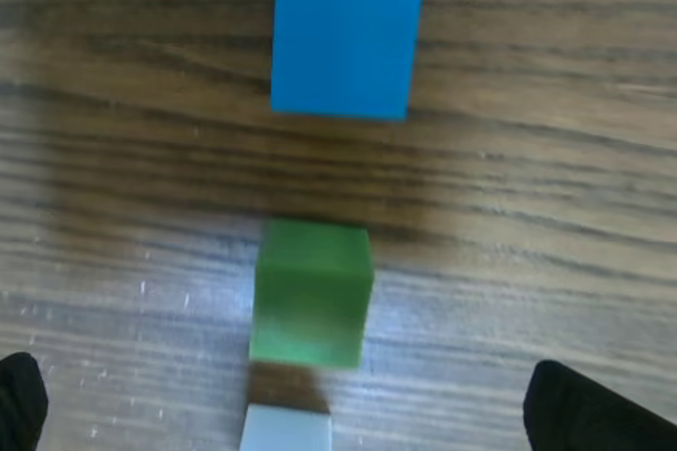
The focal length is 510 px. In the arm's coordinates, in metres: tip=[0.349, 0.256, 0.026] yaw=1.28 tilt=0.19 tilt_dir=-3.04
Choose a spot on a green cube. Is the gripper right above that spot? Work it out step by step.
Green cube: pixel (313, 293)
Going straight down, the gripper lands at: (288, 342)
Error right in the picture ≈ 0.005 m
Error up in the picture ≈ 0.012 m
Picture right, in the arm's axes = (cos(yaw), sin(yaw)) = (cos(1.28), sin(1.28)) = (0.287, 0.958)
Picture up, in the arm's axes = (-sin(yaw), cos(yaw)) = (-0.958, 0.287)
Move = error right × picture right + error up × picture up = 0.005 × (0.287, 0.958) + 0.012 × (-0.958, 0.287) = (-0.010, 0.008) m
Goal = tip + move = (0.349, 0.256) + (-0.010, 0.008) = (0.339, 0.264) m
Distance to move = √((-0.010)² + 0.008²) = 0.013 m
Lined up (within 0.02 m)? 0.013 < 0.02, so yes
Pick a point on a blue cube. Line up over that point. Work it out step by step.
Blue cube: pixel (346, 37)
Going straight down, the gripper lands at: (288, 342)
Error right in the picture ≈ 0.009 m
Error up in the picture ≈ 0.064 m
Picture right, in the arm's axes = (cos(yaw), sin(yaw)) = (cos(1.28), sin(1.28)) = (0.287, 0.958)
Picture up, in the arm's axes = (-sin(yaw), cos(yaw)) = (-0.958, 0.287)
Move = error right × picture right + error up × picture up = 0.009 × (0.287, 0.958) + 0.064 × (-0.958, 0.287) = (-0.059, 0.027) m
Goal = tip + move = (0.349, 0.256) + (-0.059, 0.027) = (0.290, 0.283) m
Distance to move = √((-0.059)² + 0.027²) = 0.065 m
Already lined up (within 0.02 m)? 0.065 ≥ 0.02, so no
